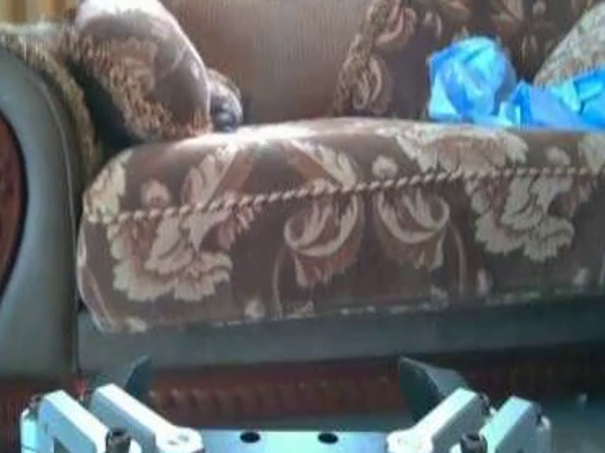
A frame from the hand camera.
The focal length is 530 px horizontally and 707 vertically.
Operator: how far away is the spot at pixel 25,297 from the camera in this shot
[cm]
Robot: Approximately 85.6 cm
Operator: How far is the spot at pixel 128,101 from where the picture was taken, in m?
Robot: Approximately 0.907 m
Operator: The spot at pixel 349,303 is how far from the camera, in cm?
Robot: Approximately 90.7 cm
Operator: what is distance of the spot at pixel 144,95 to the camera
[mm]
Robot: Approximately 915 mm
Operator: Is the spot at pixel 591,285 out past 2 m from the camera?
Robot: Nope
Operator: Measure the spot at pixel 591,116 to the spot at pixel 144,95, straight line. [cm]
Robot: Approximately 94.4 cm
